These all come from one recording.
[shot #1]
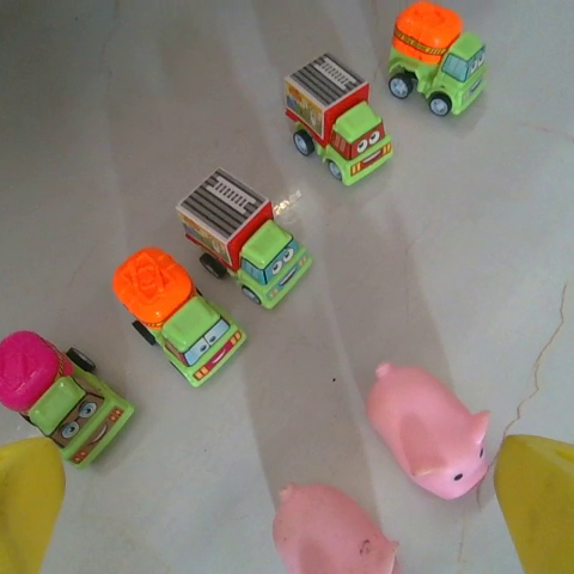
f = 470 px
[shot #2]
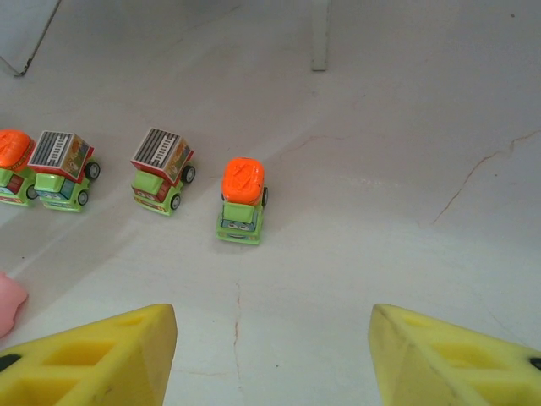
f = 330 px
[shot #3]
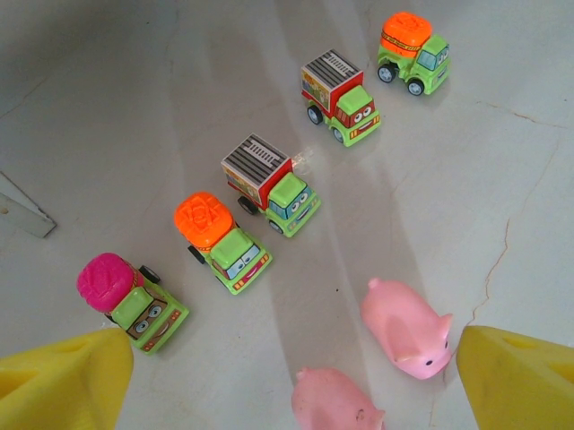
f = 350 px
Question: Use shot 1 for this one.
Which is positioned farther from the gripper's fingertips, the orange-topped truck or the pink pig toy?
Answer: the orange-topped truck

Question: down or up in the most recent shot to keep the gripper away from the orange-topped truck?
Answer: down

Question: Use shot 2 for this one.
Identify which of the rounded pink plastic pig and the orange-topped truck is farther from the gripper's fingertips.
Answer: the rounded pink plastic pig

